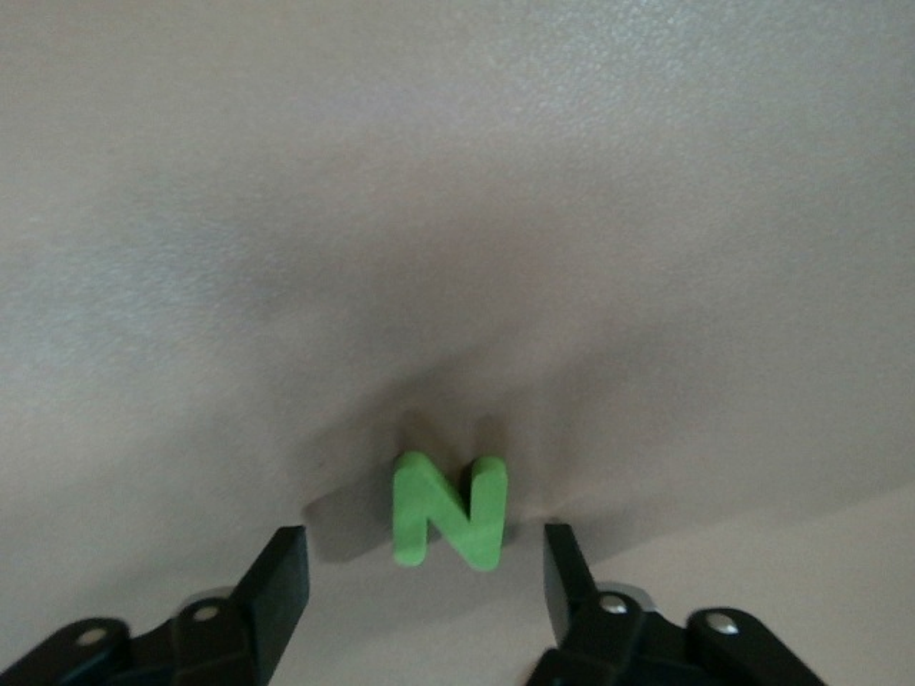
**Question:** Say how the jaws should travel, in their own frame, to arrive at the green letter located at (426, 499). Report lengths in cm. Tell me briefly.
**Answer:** Move 0.2cm to the right, 2.4cm up and 2.2cm back.

